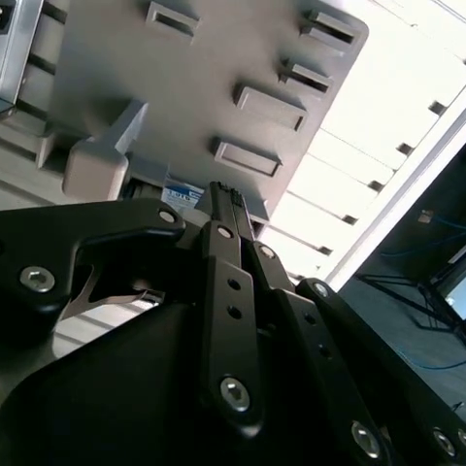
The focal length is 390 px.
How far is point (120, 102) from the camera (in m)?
0.315
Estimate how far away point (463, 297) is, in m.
1.228
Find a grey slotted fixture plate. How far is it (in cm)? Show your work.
Pixel: (182, 57)
Edge pixels: (66, 24), (323, 117)
Apparent size = √((323 - 66)² + (117 - 24)²) = 273 px
True size ≈ 21.6 cm
Distance = focal length · true size / apparent size = 390 · 21.6 / 273 = 30.9 cm
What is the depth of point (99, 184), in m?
0.202
